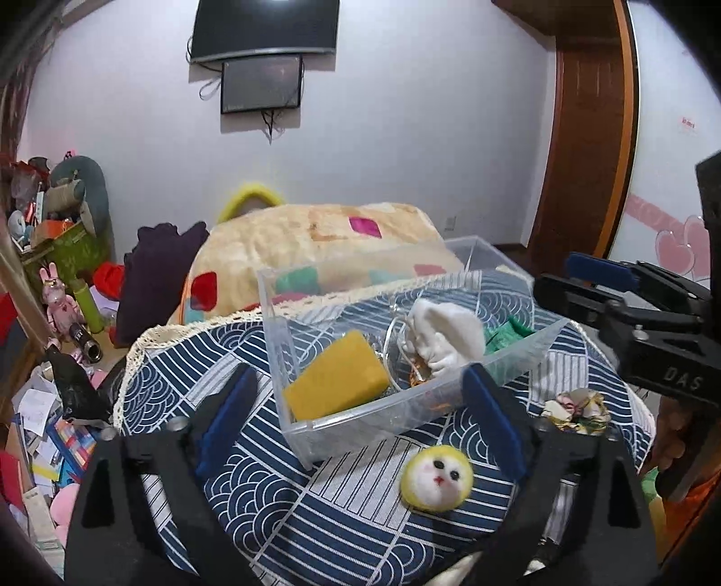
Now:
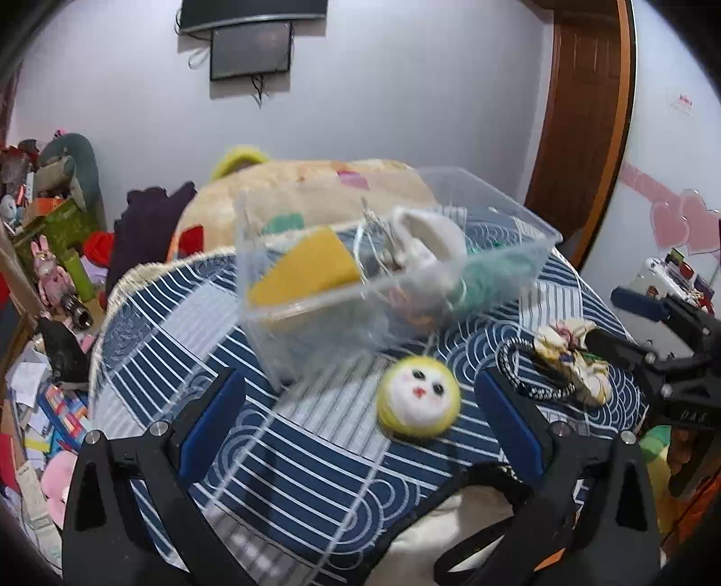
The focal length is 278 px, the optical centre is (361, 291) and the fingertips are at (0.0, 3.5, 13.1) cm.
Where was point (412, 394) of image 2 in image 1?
[433, 482]
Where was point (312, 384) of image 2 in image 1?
[341, 464]
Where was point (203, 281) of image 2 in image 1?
[225, 351]
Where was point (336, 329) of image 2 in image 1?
[364, 422]
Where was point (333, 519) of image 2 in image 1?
[361, 576]
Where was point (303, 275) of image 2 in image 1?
[337, 382]
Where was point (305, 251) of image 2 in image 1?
[337, 355]
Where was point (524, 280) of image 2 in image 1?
[535, 354]
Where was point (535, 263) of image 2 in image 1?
[547, 341]
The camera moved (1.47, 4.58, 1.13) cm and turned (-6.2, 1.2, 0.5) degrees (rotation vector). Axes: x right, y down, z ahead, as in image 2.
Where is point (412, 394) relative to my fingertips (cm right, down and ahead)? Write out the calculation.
In image 1: (433, 482)
Lens distortion: too large to triangulate
Depth by eye ≈ 13.7 cm
Right of the camera ≈ 2.7 cm
Down from the camera ≈ 5.4 cm
From the fingertips = (right, down, depth) - fingertips = (2.7, 5.4, 13.7) - (0.0, 3.5, 13.1) = (2.7, 1.9, 0.6) cm
Would closing now pinch that exact spot? no
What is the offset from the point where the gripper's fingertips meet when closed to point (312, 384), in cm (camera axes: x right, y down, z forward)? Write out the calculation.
In image 1: (341, 464)
Lens distortion: too large to triangulate
Depth by eye ≈ 17.8 cm
Right of the camera ≈ -3.3 cm
Down from the camera ≈ 6.3 cm
From the fingertips = (right, down, depth) - fingertips = (-3.3, 6.3, 17.8) - (0.0, 3.5, 13.1) = (-3.3, 2.8, 4.7) cm
Would closing now pinch that exact spot? no
